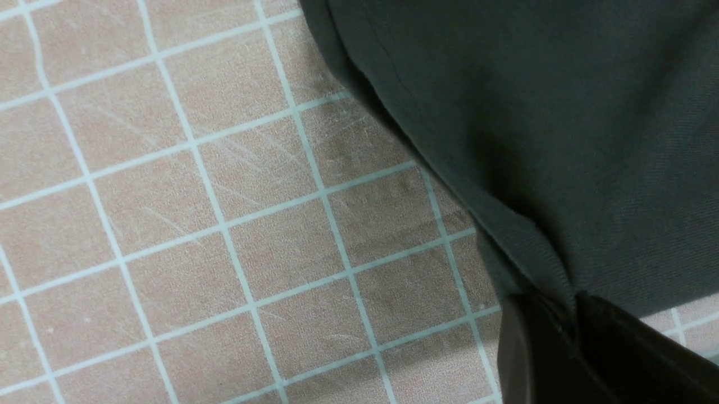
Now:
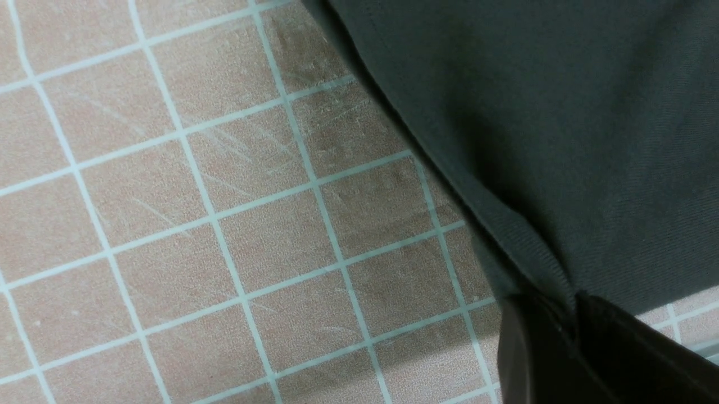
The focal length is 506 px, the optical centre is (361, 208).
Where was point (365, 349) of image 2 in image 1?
[372, 357]
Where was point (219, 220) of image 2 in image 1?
[229, 228]
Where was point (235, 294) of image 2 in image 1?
[244, 301]
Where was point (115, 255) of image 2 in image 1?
[127, 263]
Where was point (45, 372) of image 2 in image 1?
[57, 379]
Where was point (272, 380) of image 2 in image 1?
[280, 387]
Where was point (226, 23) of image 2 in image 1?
[236, 36]
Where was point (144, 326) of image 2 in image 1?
[154, 333]
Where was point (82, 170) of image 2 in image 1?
[95, 180]
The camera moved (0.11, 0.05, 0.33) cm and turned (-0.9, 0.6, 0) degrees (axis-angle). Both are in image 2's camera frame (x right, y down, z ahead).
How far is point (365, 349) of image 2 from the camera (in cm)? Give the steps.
In image 1: (372, 357)
Lens distortion: small
Corrected for the turn = (372, 357) rotated by (0.9, -0.6, 0) degrees = (367, 348)
Disparity in x = 367 - 365 = 2 px, too small to triangulate
Estimated depth ≈ 24.2 cm
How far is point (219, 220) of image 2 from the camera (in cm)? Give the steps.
In image 1: (229, 228)
Lens distortion: small
Corrected for the turn = (229, 228) rotated by (0.9, -0.6, 0) degrees = (223, 220)
Disparity in x = 223 - 219 = 4 px, too small to triangulate
Estimated depth ≈ 23.1 cm
